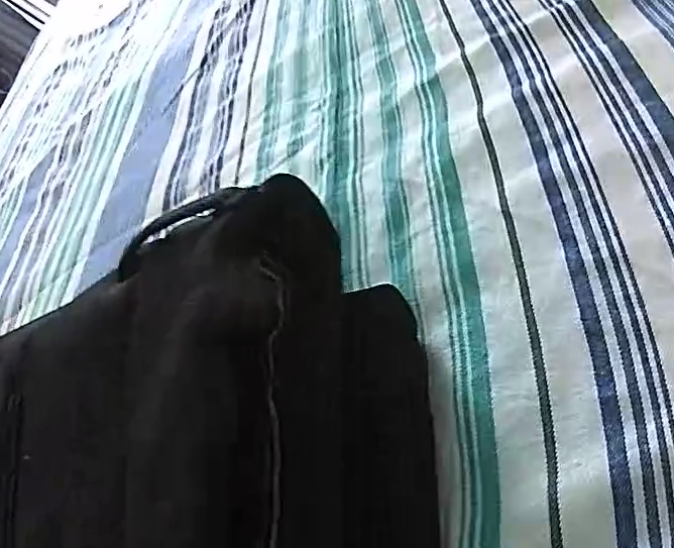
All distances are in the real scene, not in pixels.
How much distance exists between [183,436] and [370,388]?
0.053m

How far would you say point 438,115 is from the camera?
0.238 meters

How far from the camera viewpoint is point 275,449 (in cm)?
12.1

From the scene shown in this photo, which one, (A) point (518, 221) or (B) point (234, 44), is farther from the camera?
(B) point (234, 44)

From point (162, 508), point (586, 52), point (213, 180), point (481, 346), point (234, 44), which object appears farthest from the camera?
point (234, 44)

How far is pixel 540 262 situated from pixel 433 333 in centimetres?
3.6

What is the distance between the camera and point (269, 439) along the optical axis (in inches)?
4.78

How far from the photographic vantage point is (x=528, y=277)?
0.165 meters

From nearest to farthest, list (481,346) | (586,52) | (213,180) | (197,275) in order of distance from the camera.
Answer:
(197,275), (481,346), (586,52), (213,180)

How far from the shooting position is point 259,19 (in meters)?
0.440

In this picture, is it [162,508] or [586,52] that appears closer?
[162,508]

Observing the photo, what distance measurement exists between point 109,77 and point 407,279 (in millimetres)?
556

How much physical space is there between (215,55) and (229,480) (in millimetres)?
401

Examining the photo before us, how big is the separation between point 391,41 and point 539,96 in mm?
118

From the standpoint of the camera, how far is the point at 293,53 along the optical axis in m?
0.361

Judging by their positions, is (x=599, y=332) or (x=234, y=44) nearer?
(x=599, y=332)

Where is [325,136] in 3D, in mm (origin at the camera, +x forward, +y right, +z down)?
(276, -5, -63)

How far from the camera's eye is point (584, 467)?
0.125 metres

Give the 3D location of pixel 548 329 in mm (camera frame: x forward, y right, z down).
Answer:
(152, 53, 12)

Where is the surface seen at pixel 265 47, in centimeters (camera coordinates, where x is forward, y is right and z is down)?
(39.6, -4.5, -15.4)

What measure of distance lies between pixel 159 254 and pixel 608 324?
11.2cm

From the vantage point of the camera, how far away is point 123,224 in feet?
1.204

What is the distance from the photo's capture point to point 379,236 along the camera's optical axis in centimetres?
21.1
